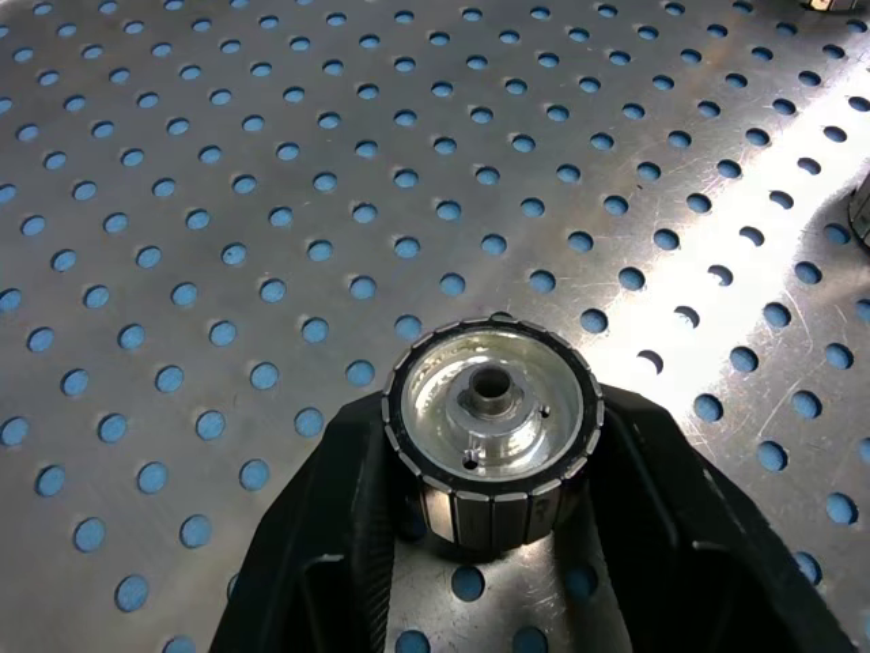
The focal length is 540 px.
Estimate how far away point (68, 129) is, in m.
0.165
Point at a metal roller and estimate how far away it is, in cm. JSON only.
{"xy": [492, 442], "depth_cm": 8.8}
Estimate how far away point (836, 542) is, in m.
0.107
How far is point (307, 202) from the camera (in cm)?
14.8
